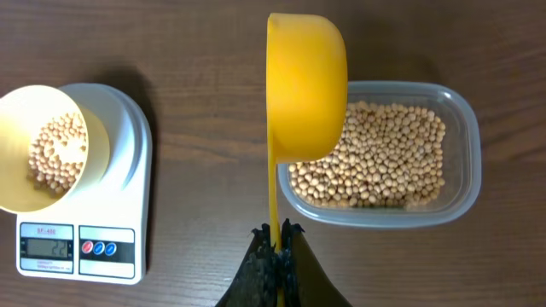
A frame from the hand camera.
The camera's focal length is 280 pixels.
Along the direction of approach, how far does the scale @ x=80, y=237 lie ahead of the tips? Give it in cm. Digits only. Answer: 16.4
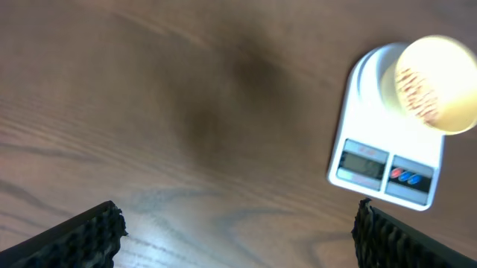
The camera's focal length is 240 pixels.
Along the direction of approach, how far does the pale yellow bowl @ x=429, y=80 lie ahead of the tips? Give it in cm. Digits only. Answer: 25.2
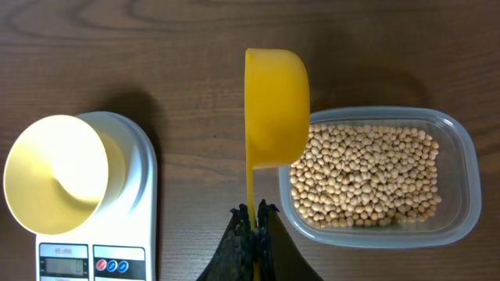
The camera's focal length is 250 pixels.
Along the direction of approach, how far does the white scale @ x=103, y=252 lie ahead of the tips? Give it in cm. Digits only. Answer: 14.1
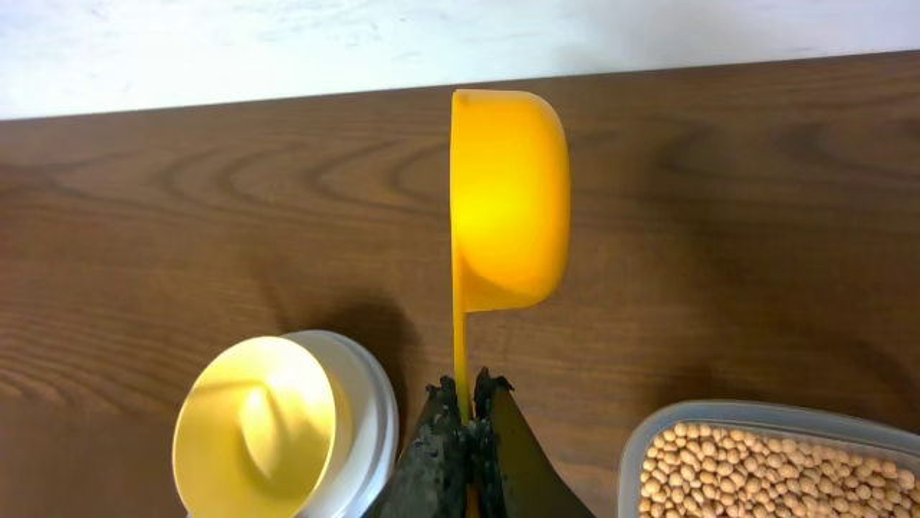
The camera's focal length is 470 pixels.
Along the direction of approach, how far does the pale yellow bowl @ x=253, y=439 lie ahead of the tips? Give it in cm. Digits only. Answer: 17.7
